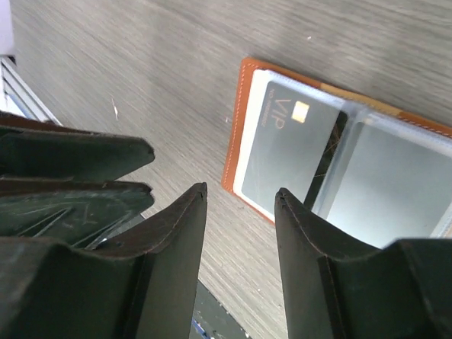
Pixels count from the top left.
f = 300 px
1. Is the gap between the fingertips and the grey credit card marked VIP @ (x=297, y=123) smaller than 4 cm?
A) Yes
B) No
B)
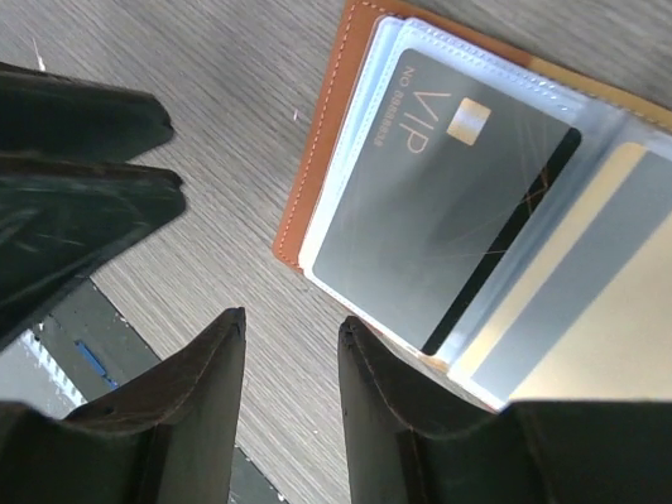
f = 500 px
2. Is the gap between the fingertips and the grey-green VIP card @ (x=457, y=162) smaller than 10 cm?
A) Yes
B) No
A)
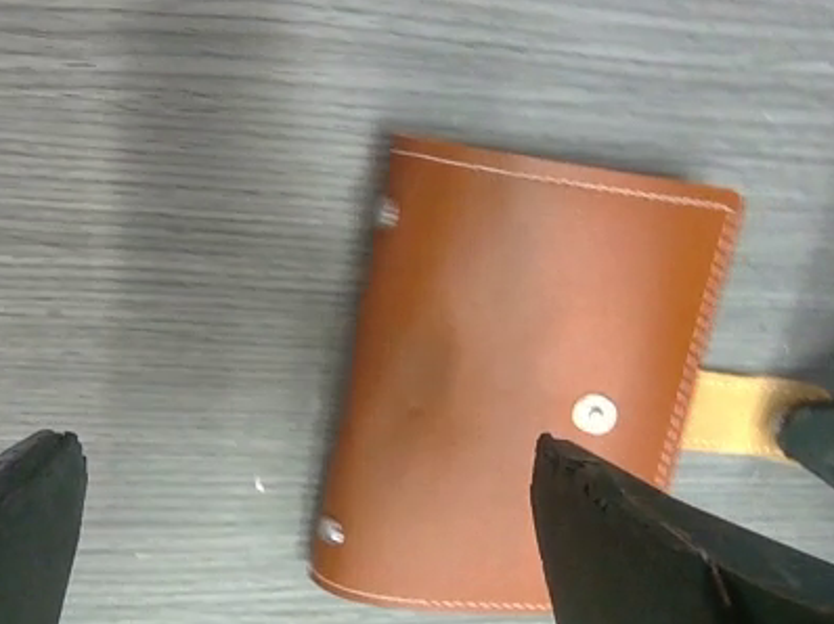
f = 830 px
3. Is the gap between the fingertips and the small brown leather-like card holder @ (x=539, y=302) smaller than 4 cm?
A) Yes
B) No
B)
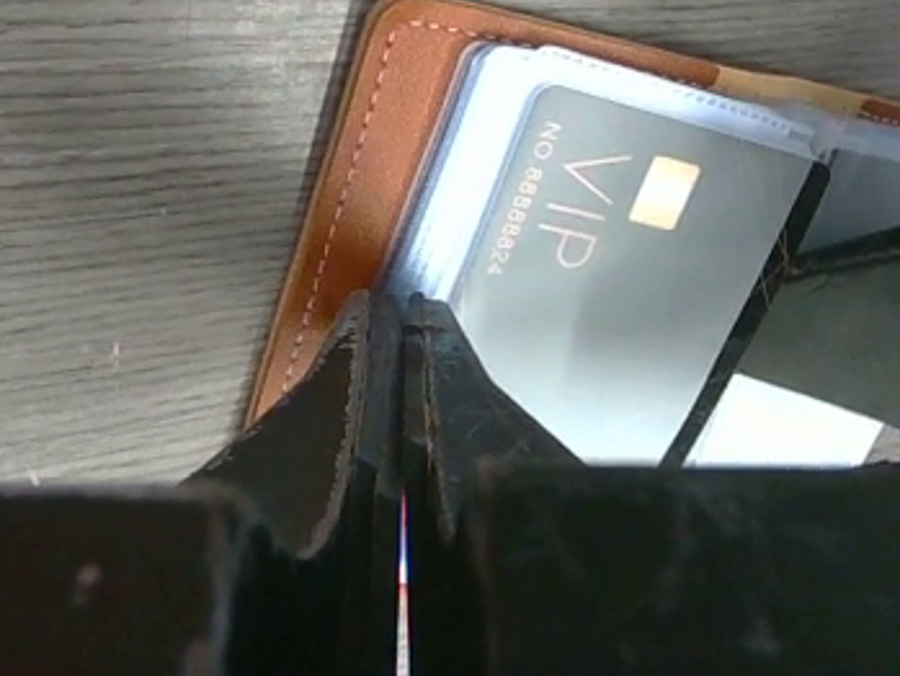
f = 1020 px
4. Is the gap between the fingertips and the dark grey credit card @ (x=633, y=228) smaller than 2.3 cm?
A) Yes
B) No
B)
